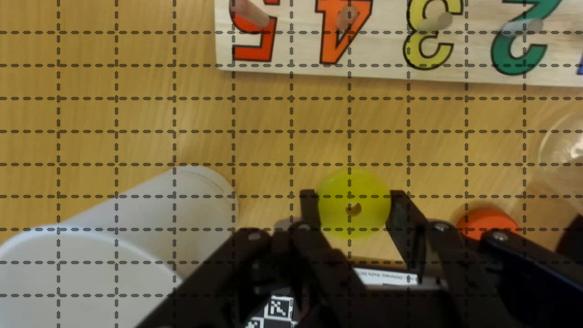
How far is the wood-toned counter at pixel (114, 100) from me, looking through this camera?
Approximately 21 cm.
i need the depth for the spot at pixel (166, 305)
Approximately 9 cm.
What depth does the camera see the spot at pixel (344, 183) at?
Approximately 16 cm.
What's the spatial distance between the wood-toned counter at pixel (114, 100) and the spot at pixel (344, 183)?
Approximately 15 cm.
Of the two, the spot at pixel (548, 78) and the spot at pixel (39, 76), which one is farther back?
The spot at pixel (39, 76).
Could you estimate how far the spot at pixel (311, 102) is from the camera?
Approximately 20 cm.
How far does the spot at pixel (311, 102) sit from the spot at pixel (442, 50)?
Approximately 7 cm.
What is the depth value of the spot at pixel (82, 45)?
Approximately 20 cm.
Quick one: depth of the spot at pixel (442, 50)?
Approximately 17 cm.
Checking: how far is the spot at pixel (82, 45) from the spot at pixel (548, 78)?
Approximately 26 cm.
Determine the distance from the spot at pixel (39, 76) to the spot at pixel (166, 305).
Approximately 19 cm.
